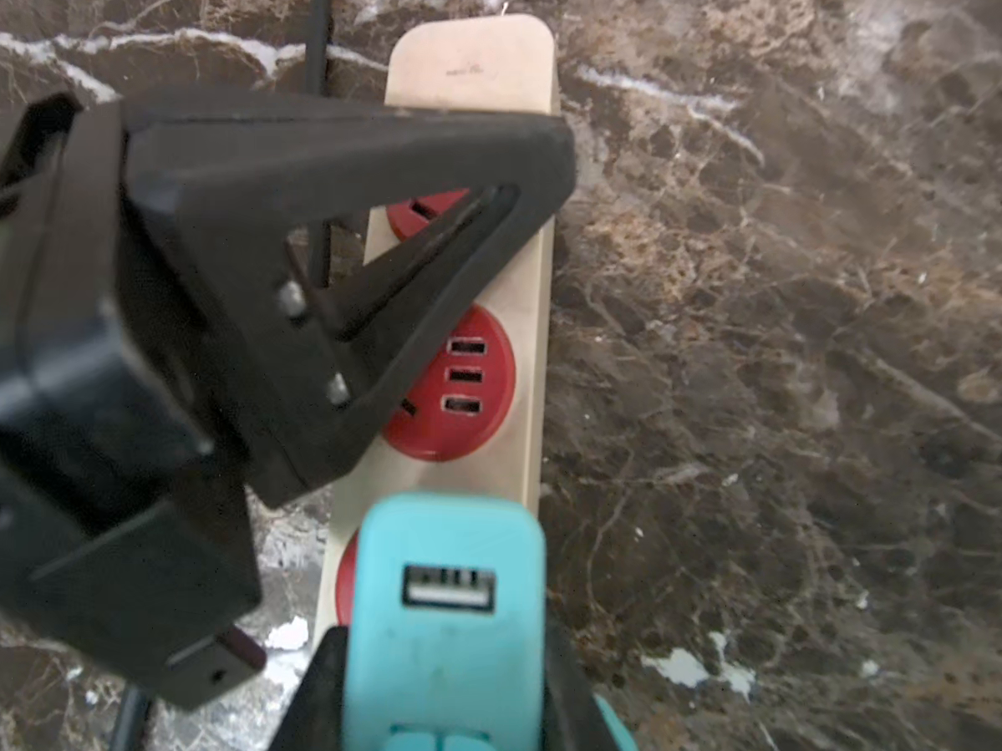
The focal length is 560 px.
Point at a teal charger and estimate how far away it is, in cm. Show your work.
Pixel: (445, 634)
Edge pixels: (348, 664), (542, 669)
Span in pixels = √((542 - 348)² + (669 - 664)²) = 194 px
Physical span ≈ 2.5 cm
Depth = focal length · physical span / span in pixels = 560 · 2.5 / 194 = 7.2 cm
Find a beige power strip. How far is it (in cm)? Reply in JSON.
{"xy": [461, 63], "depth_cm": 15.0}
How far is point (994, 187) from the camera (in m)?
0.147
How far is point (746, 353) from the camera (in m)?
0.149
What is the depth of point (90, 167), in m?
0.078
